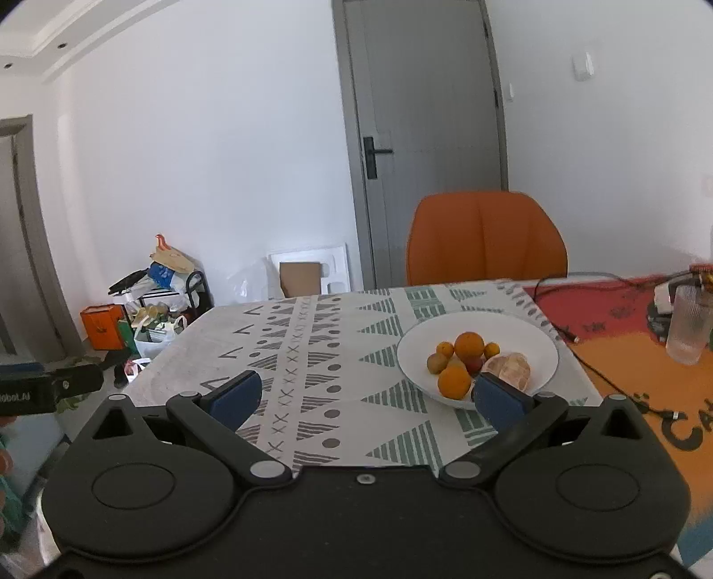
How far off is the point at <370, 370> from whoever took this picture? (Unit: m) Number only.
0.44

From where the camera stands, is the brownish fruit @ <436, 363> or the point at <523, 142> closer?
brownish fruit @ <436, 363>

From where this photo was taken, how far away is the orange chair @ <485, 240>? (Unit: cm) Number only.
91

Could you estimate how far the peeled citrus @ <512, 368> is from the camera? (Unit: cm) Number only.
36

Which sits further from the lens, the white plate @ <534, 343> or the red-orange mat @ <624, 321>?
red-orange mat

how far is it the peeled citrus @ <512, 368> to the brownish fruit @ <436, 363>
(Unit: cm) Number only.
10

